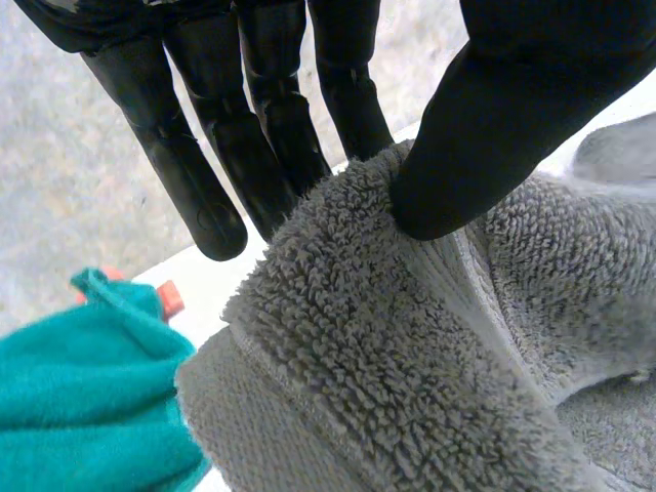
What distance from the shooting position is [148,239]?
638mm

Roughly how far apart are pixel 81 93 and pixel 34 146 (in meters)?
0.10

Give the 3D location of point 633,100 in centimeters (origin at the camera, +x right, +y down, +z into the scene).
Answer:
(36.4, -17.7, 47.6)

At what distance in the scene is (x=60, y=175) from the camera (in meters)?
0.56

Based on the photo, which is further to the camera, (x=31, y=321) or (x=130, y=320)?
(x=31, y=321)

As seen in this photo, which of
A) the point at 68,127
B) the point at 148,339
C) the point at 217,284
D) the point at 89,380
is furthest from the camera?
the point at 68,127

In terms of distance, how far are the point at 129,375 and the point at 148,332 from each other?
5.8 cm

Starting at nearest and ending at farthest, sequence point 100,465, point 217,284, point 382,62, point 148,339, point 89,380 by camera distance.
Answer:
point 100,465 → point 89,380 → point 148,339 → point 217,284 → point 382,62

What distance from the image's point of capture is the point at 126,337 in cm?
34.1

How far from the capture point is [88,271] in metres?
0.38

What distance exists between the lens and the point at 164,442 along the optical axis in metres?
0.23

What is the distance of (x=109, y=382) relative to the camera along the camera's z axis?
27.4 centimetres

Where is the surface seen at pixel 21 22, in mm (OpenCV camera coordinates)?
(-392, -290, 510)

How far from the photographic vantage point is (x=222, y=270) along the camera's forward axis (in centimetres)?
50.6

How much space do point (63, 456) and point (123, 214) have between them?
0.46m

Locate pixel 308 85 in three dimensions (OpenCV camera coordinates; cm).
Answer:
(-3.7, -28.7, 70.3)

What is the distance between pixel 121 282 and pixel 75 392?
0.450 ft

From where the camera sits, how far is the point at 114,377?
0.28 m

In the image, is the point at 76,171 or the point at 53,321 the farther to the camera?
the point at 76,171

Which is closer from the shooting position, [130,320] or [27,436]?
[27,436]

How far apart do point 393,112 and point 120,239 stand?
21.50 inches

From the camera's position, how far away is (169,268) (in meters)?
0.61

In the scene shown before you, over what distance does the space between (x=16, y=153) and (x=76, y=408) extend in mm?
446
